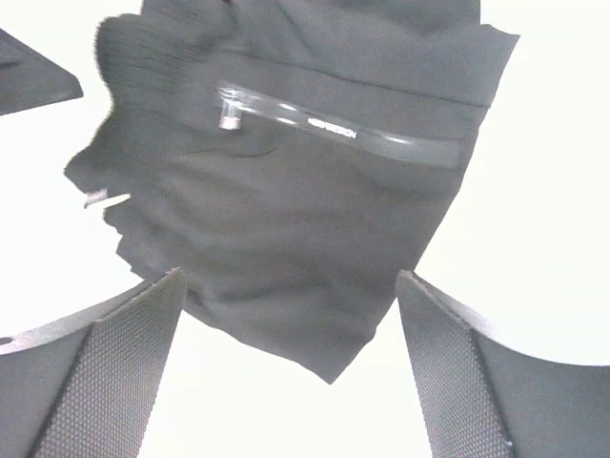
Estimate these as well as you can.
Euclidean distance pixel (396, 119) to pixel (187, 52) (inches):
6.8
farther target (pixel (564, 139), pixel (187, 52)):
pixel (187, 52)
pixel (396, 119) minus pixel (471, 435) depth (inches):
6.7
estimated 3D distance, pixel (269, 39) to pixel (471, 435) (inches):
10.6
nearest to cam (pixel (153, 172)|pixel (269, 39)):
pixel (269, 39)
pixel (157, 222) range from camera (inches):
13.6
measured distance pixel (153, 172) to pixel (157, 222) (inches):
1.8
